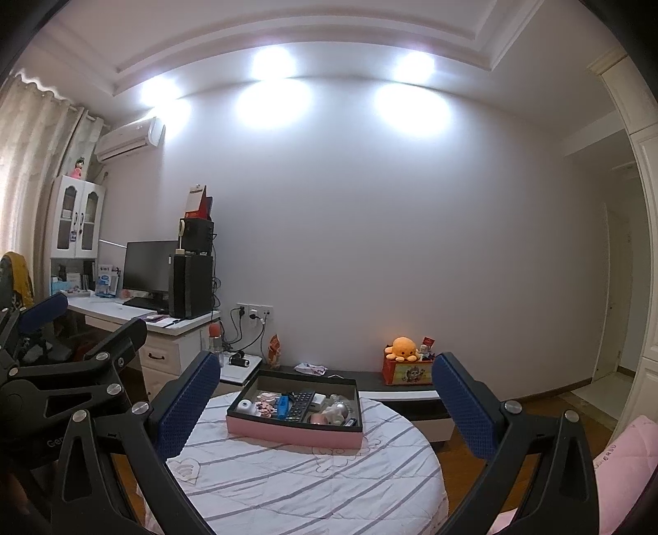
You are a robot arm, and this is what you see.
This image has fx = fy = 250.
**How much distance separates the camera from the surface at (522, 342) in feet?**
In this image, the depth of the surface at (522, 342) is roughly 5.0 feet.

**is there a low black-and-white cabinet here**
yes

**Give a pixel on the remote control, and its distance along the optical axis in feet.**
(301, 404), 1.8 feet

**Between the surface at (335, 318) and the orange plush, what's closest to the camera?**
Weighing the surface at (335, 318) against the orange plush for camera distance, the nearer is the orange plush.

**What's the z-distance of the surface at (130, 265) from the camera in feet?**
Looking through the camera, the surface at (130, 265) is about 4.8 feet away.

